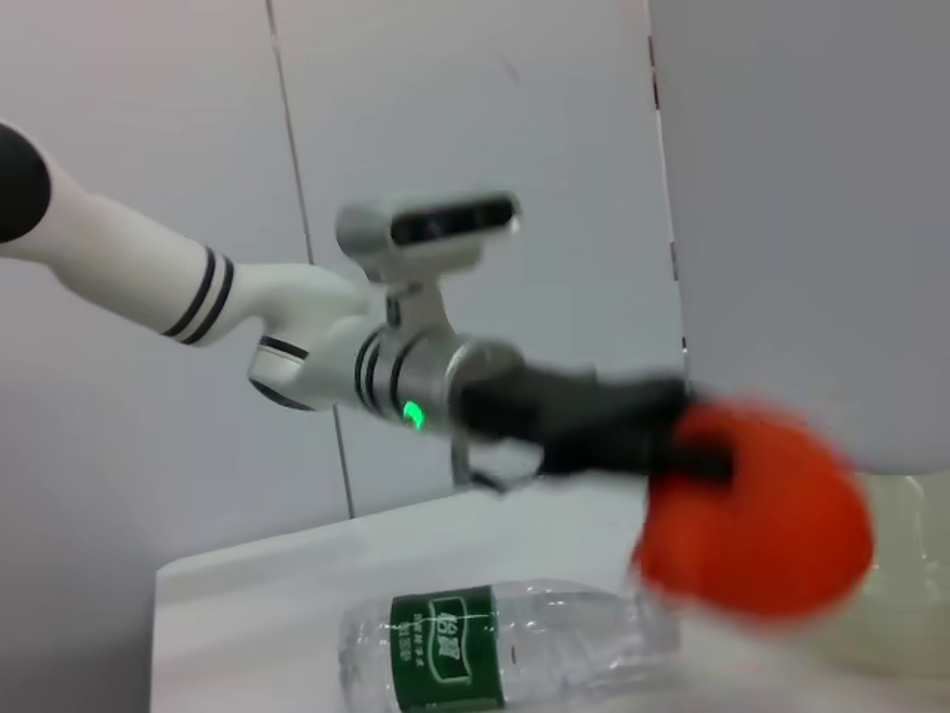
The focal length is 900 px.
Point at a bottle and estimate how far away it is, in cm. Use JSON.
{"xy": [509, 645], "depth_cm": 46.2}
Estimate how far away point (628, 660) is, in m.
0.486
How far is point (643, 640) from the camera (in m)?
0.483
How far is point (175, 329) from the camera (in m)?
0.541
